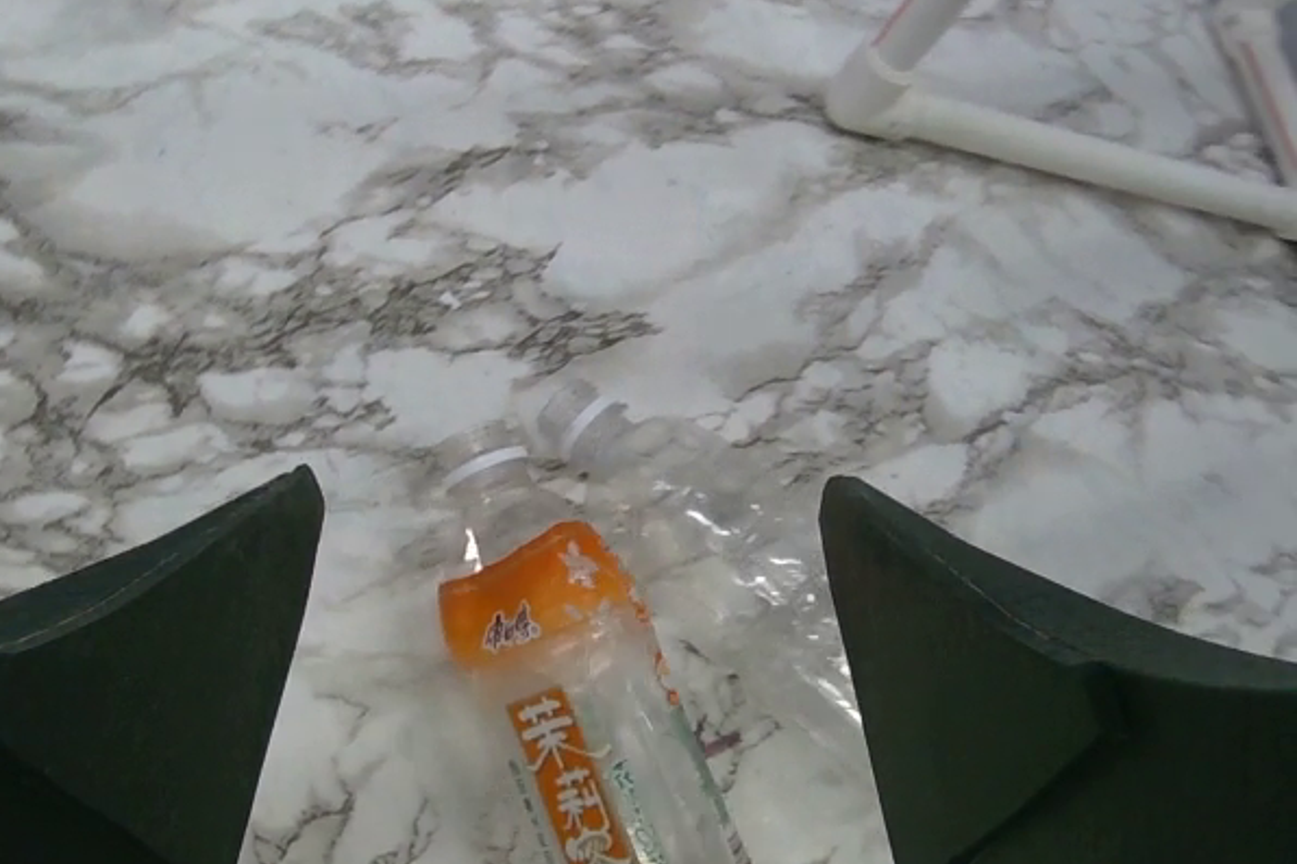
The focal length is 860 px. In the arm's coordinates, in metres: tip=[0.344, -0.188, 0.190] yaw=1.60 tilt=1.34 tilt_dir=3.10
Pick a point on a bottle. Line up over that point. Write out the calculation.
Bottle: pixel (545, 616)
Going straight down, the gripper lands at: (447, 632)
Error right in the picture ≈ 0.025 m
Error up in the picture ≈ 0.002 m
Picture right, in the arm's axes = (cos(yaw), sin(yaw)) = (cos(1.60), sin(1.60)) = (-0.029, 1.000)
Picture up, in the arm's axes = (-sin(yaw), cos(yaw)) = (-1.000, -0.029)
Move = error right × picture right + error up × picture up = 0.025 × (-0.029, 1.000) + 0.002 × (-1.000, -0.029) = (-0.003, 0.025) m
New position = tip + move = (0.344, -0.188) + (-0.003, 0.025) = (0.341, -0.163) m
Distance to move = √((-0.003)² + 0.025²) = 0.025 m
Lined up before the move (within 0.02 m)? 0.025 ≥ 0.02, so no
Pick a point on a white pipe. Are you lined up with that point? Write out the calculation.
White pipe: pixel (960, 127)
Going straight down, the gripper lands at: (447, 632)
Error right in the picture ≈ 0.260 m
Error up in the picture ≈ 0.290 m
Picture right, in the arm's axes = (cos(yaw), sin(yaw)) = (cos(1.60), sin(1.60)) = (-0.029, 1.000)
Picture up, in the arm's axes = (-sin(yaw), cos(yaw)) = (-1.000, -0.029)
Move = error right × picture right + error up × picture up = 0.260 × (-0.029, 1.000) + 0.290 × (-1.000, -0.029) = (-0.298, 0.252) m
New position = tip + move = (0.344, -0.188) + (-0.298, 0.252) = (0.046, 0.064) m
Distance to move = √((-0.298)² + 0.252²) = 0.390 m
Lined up (within 0.02 m)? 0.390 ≥ 0.02, so no
